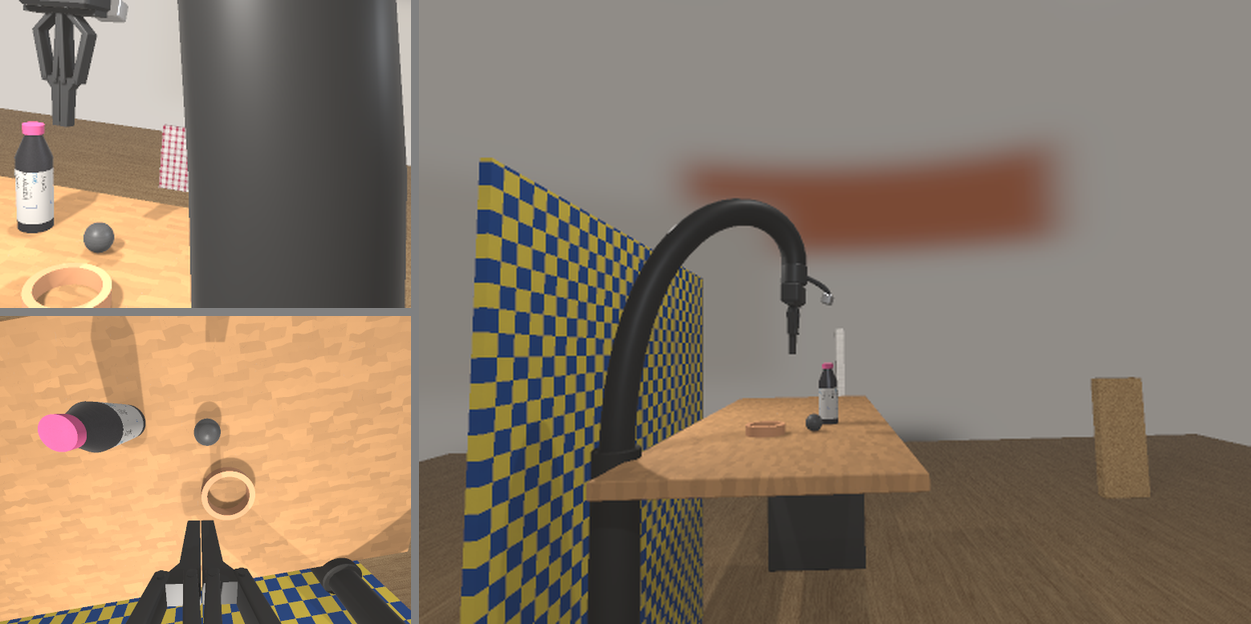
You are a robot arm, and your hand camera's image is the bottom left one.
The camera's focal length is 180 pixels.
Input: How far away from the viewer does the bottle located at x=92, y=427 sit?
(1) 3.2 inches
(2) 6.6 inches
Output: 2
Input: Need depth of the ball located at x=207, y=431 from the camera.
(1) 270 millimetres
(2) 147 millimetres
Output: 1
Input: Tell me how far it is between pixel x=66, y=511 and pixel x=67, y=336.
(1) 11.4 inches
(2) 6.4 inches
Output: 1
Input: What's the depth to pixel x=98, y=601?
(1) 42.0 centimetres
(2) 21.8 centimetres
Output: 1
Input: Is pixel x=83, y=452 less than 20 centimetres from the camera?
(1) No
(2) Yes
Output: 1
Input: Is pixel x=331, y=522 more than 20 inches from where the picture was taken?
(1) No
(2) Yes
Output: 1
